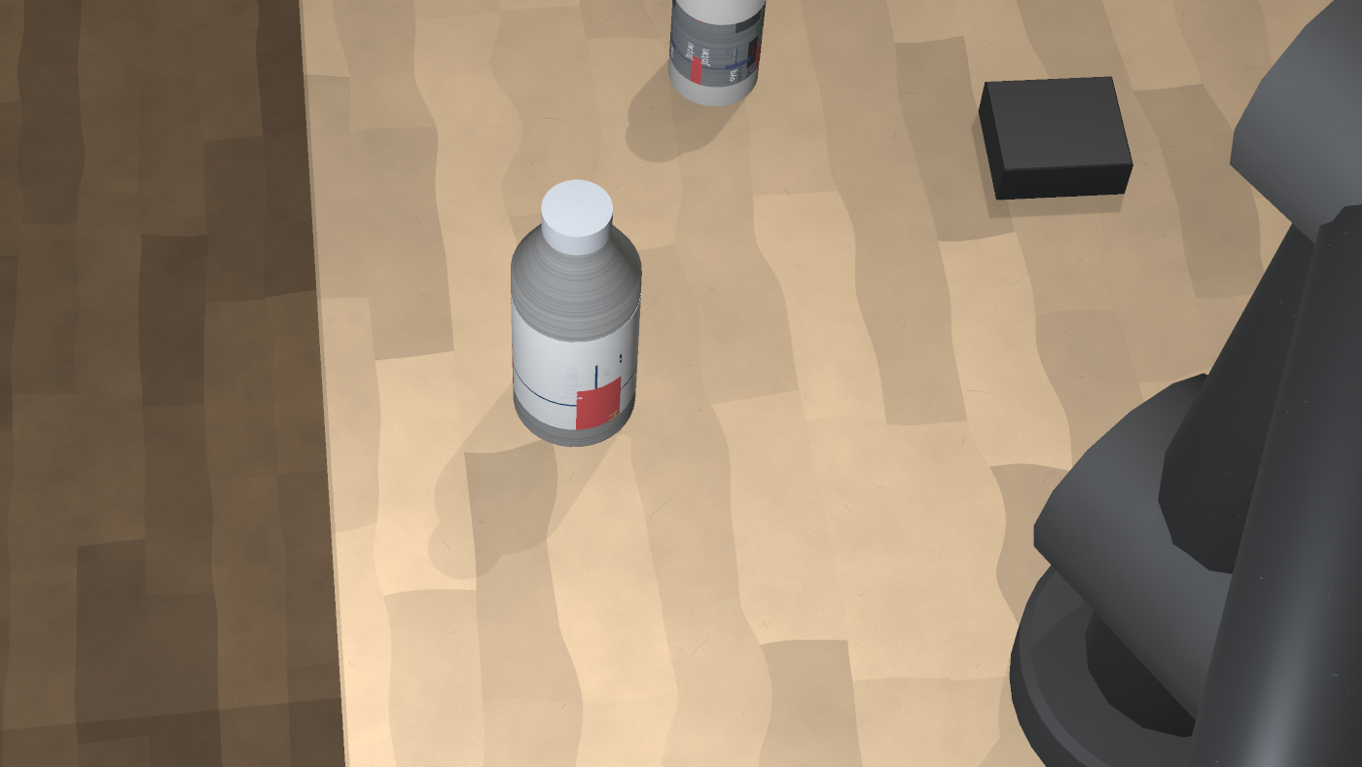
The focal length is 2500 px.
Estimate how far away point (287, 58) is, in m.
2.21
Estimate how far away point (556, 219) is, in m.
1.04
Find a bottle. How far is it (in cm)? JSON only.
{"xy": [575, 319], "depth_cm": 106.4}
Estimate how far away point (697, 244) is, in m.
1.22
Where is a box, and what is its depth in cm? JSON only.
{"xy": [1055, 138], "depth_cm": 122.9}
